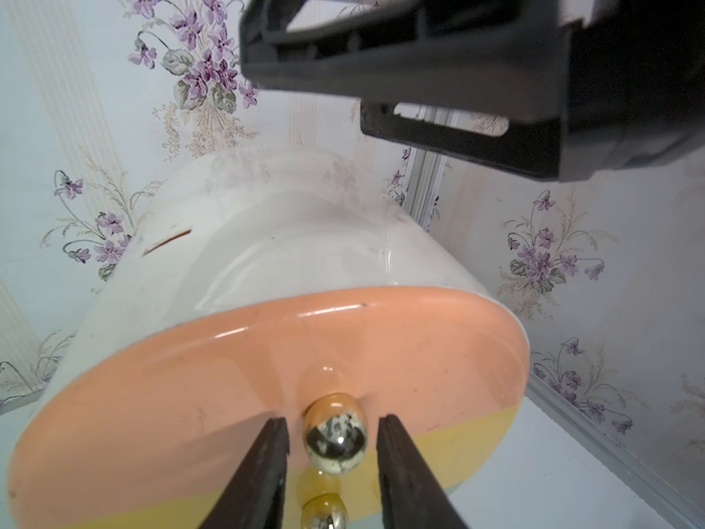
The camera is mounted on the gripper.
[request] The spot at 671,481: more than 0.2 meters from the lens or not? Answer in JSON.
[reply] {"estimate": true}
[request] The metal knob at 336,441 is it farther from camera than the spot at 11,77? Answer in JSON.
[reply] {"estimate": false}
[request] Depth to the spot at 239,129, please. Report lengths in metres. Answer in JSON.
[reply] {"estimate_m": 0.326}
[request] The spot at 293,419 is how far from the camera, in metres? Answer in JSON.
[reply] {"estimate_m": 0.101}
[request] What's the straight distance from the metal knob at 336,441 over to the spot at 11,77, in metres? Answer in JSON.
[reply] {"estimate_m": 0.321}
[request] Looking at this photo, would you say the spot at 23,254 is nearer to the camera than the spot at 259,27? Answer in JSON.
[reply] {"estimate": false}
[request] Find the depth of the spot at 580,399. Report lengths in metres. Answer in JSON.
[reply] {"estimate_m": 0.431}
[request] How much is the distance from the spot at 259,27 to the spot at 580,399, in metres? Answer in JSON.
[reply] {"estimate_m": 0.542}
